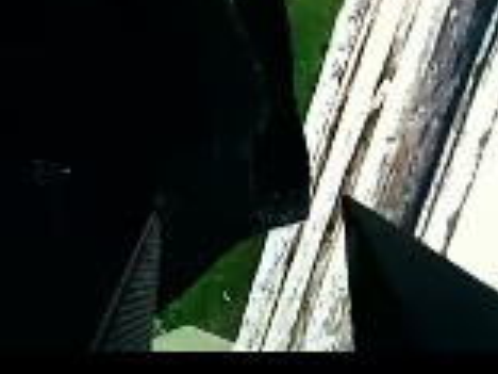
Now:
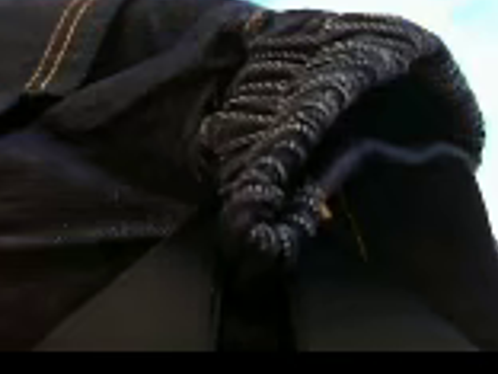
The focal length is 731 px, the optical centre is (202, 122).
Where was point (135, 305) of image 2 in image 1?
on the gripper
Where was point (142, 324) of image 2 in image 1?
on the gripper
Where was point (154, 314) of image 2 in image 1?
on the gripper
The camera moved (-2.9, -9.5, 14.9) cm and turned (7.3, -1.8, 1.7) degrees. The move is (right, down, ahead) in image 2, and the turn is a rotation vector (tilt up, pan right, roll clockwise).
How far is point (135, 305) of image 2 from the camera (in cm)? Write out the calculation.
In image 1: it moves with the camera, so can't triangulate
Depth ≈ 11.5 cm
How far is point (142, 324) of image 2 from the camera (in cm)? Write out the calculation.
In image 1: it moves with the camera, so can't triangulate
Depth ≈ 10.9 cm
